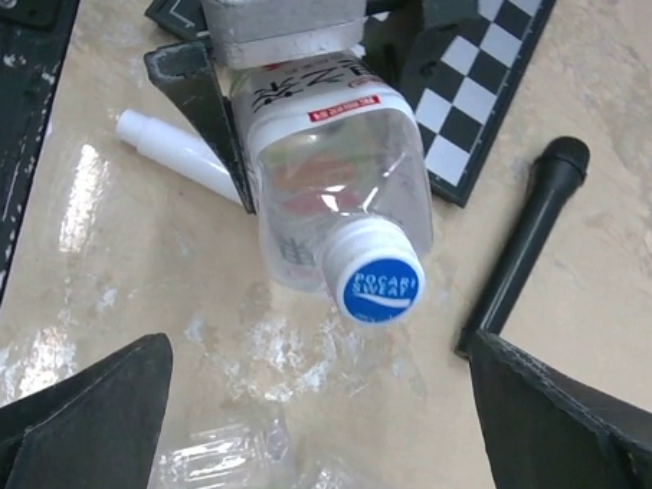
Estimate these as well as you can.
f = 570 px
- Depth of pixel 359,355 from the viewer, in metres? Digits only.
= 0.46
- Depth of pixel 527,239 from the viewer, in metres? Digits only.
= 0.50
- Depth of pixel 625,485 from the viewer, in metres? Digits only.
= 0.07
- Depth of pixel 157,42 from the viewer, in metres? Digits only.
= 0.49
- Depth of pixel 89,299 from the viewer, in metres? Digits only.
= 0.42
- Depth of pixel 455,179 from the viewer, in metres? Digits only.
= 0.51
